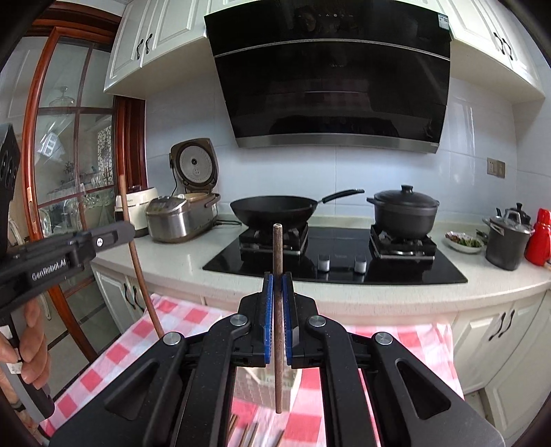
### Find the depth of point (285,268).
approx. 23.3 inches

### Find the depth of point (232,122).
approx. 32.1 inches

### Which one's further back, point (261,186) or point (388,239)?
point (261,186)

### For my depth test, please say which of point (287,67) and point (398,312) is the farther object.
point (287,67)

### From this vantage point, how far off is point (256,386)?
approx. 9.9 inches

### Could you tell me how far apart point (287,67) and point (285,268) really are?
approx. 27.0 inches

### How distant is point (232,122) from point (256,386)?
approx. 35.5 inches

